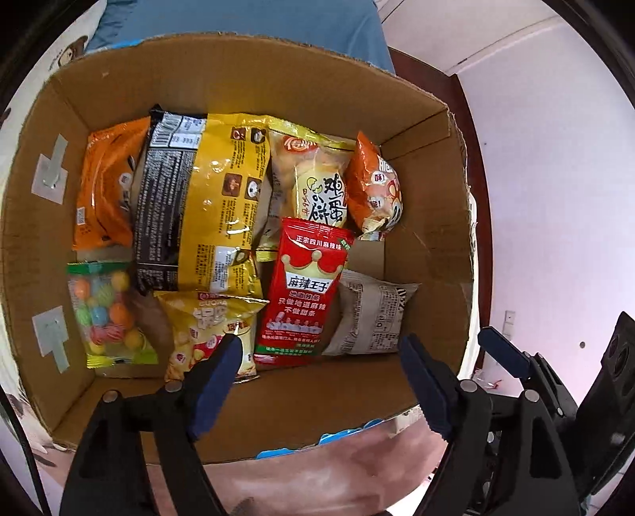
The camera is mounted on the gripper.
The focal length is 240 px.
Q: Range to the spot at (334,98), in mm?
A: 178
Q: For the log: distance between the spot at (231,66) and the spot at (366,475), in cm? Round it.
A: 55
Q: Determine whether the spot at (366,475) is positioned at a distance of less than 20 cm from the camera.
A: No.
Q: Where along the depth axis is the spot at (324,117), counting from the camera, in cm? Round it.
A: 20
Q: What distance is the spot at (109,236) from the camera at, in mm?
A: 149
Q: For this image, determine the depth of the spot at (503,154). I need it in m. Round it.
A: 1.20
